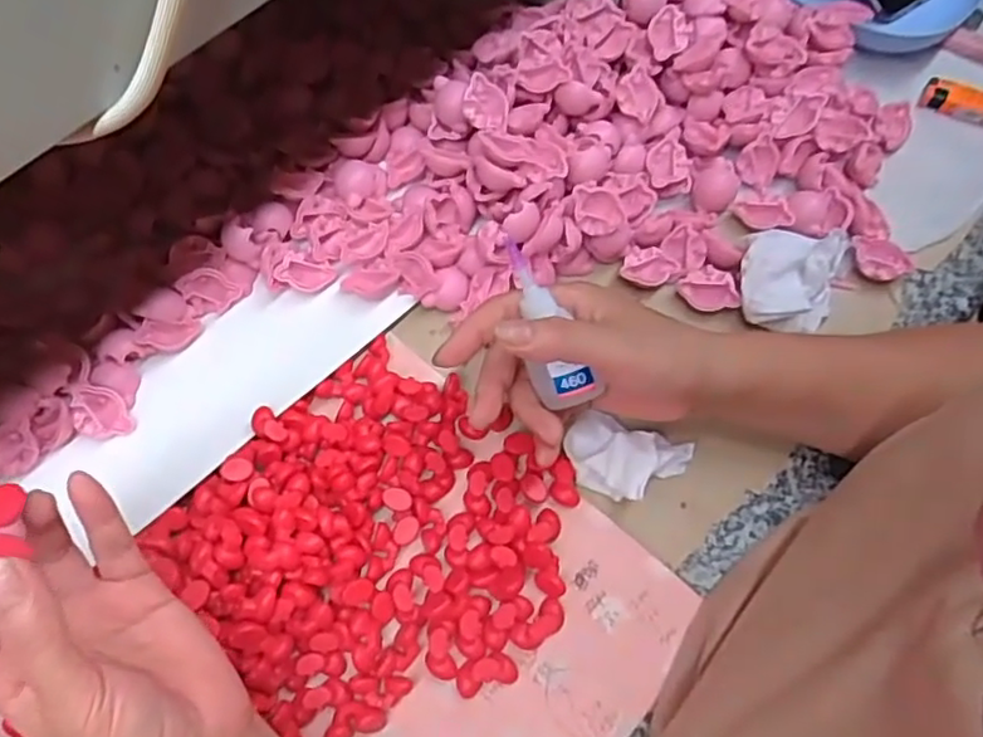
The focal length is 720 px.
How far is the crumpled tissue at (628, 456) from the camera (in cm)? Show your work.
Edge pixels: (565, 432), (683, 472)
True size ~ 7.1 cm
Size in pixels = sqrt((683 - 565)**2 + (472 - 432)**2) = 125 px
Depth = focal length * true size / size in pixels = 720 * 7.1 / 125 = 40.9 cm
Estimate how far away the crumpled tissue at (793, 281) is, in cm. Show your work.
Edge pixels: (740, 262), (844, 262)
True size ~ 6.4 cm
Size in pixels = 844 - 740 = 104 px
Depth = focal length * true size / size in pixels = 720 * 6.4 / 104 = 44.3 cm
